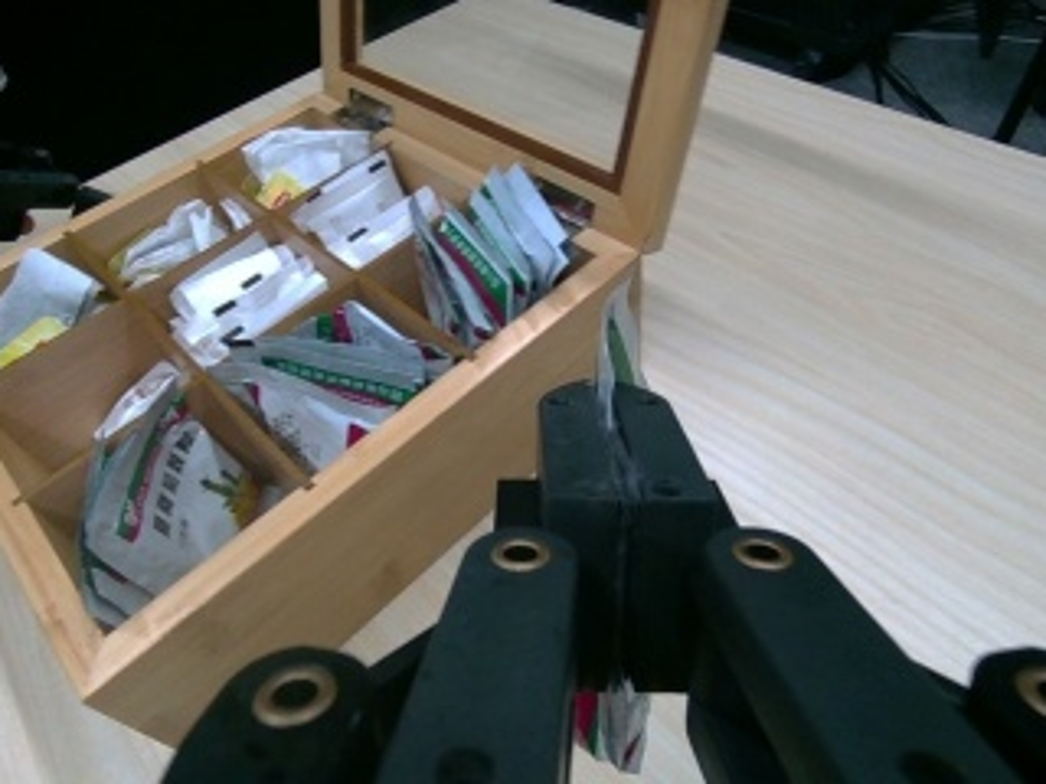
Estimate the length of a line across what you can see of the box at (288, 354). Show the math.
Actual size ≈ 28.2 cm
Edge pixels: (8, 557), (713, 48)
Size in pixels = √((713 - 8)² + (557 - 48)²) = 870 px
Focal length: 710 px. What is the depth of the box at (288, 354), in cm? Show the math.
Distance = focal length × actual size / size in pixels = 710 × 28.2 / 870 = 23.0 cm
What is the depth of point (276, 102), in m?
0.548
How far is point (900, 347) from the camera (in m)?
0.330
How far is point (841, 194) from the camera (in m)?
0.407
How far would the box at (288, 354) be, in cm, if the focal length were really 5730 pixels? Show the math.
Distance = focal length × actual size / size in pixels = 5730 × 28.2 / 870 = 185.7 cm
